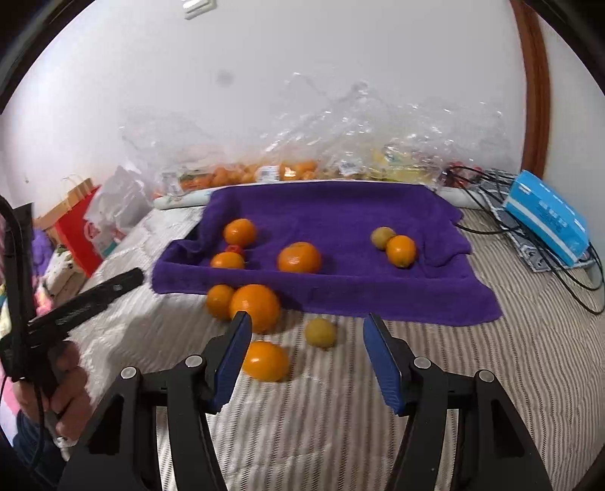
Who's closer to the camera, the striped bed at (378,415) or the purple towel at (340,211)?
the striped bed
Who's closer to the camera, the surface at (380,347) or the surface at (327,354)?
the surface at (380,347)
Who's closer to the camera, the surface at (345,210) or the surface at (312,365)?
the surface at (312,365)
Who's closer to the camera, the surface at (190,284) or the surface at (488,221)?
the surface at (190,284)
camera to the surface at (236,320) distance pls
10.0 cm
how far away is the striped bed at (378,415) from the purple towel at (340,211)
27.4 cm
